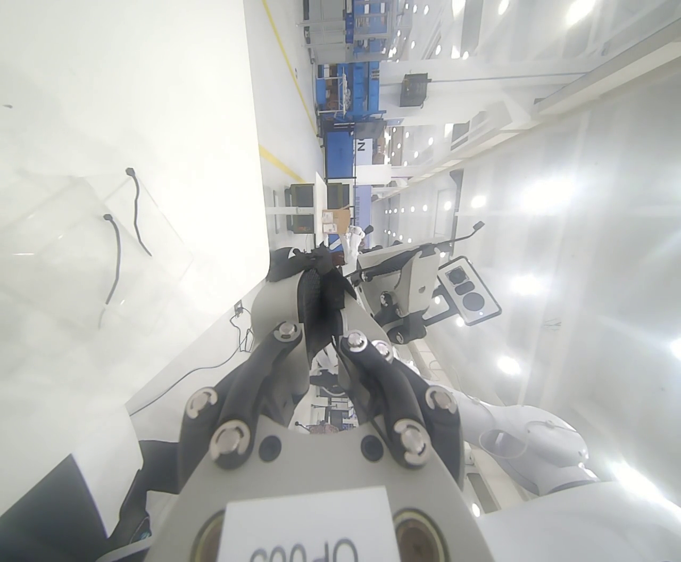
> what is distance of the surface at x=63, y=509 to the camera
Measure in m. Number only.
0.414
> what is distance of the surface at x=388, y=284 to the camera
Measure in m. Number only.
0.188
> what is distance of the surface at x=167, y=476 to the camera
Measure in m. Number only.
0.688
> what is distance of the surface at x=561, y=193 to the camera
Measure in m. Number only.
3.797
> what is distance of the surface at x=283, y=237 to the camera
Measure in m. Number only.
2.956
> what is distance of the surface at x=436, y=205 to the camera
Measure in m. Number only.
6.196
